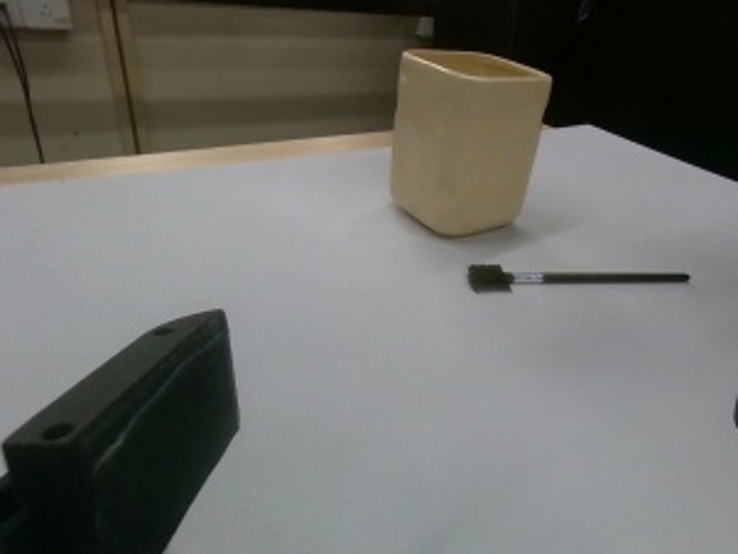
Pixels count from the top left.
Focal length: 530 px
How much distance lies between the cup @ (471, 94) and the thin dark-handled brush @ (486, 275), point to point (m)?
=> 0.110m
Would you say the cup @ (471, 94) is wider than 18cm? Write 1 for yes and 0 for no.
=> 0
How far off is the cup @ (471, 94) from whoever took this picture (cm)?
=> 31.8cm
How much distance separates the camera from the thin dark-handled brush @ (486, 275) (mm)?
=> 333mm
